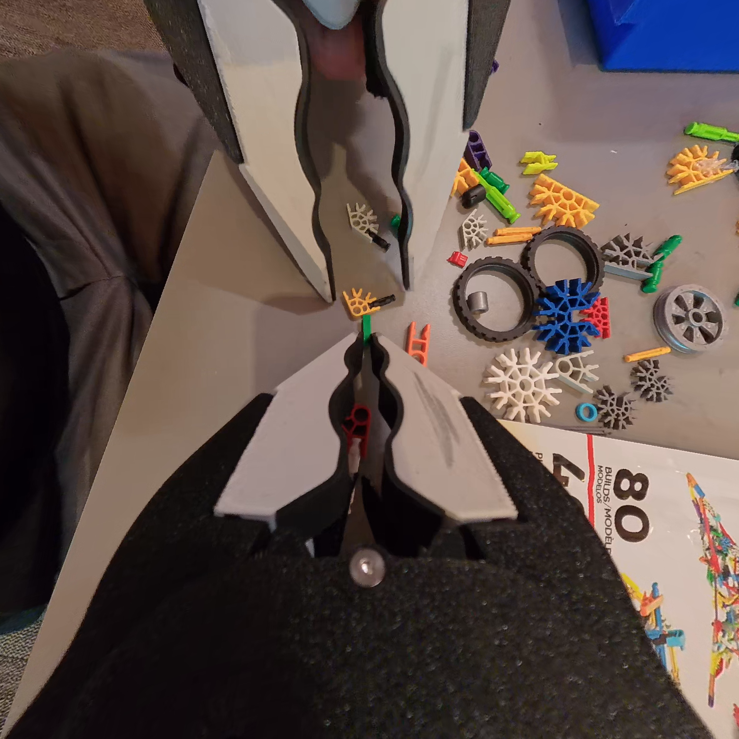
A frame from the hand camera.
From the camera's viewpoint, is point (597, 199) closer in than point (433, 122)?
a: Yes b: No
b
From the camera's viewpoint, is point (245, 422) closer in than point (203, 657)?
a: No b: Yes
a
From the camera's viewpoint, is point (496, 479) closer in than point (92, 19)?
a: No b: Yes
b
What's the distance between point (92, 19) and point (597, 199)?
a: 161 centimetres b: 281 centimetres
a
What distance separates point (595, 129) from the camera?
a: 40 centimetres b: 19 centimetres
b
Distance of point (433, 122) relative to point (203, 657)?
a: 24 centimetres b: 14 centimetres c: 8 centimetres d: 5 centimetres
b
